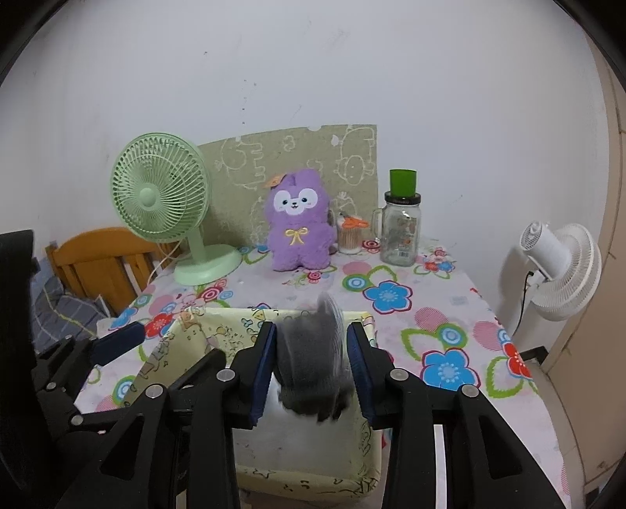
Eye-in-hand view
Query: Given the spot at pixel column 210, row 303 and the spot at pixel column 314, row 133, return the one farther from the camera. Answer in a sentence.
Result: Comparing the spot at pixel column 314, row 133 and the spot at pixel column 210, row 303, the more distant object is the spot at pixel column 314, row 133.
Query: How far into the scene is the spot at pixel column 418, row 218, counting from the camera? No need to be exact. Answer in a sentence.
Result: The camera sees the spot at pixel column 418, row 218 at a depth of 41 cm.
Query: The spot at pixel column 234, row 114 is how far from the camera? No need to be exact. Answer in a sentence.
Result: The distance between the camera and the spot at pixel column 234, row 114 comes out to 46 cm.
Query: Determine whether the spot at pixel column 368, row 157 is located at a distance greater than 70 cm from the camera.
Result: No
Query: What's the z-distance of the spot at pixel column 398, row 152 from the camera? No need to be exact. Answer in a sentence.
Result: The range from the camera to the spot at pixel column 398, row 152 is 48 cm.
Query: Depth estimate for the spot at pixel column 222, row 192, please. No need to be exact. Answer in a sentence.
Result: The camera is separated from the spot at pixel column 222, row 192 by 55 cm.
